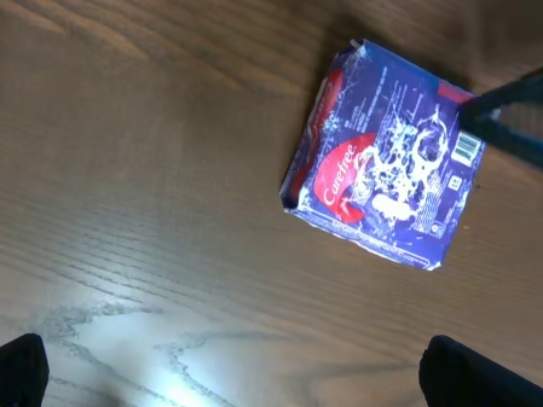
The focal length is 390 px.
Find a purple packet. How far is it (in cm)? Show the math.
Position in the image: (379, 180)
Opposite edges: (355, 242), (423, 70)
Apparent size = sqrt((423 - 355)^2 + (242 - 70)^2) = 185 px
Actual size ≈ 12.4 cm
Distance from the camera = focal length * actual size / apparent size = 390 * 12.4 / 185 = 26.1 cm
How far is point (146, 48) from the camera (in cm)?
29.1
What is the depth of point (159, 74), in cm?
29.4
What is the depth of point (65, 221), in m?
0.297
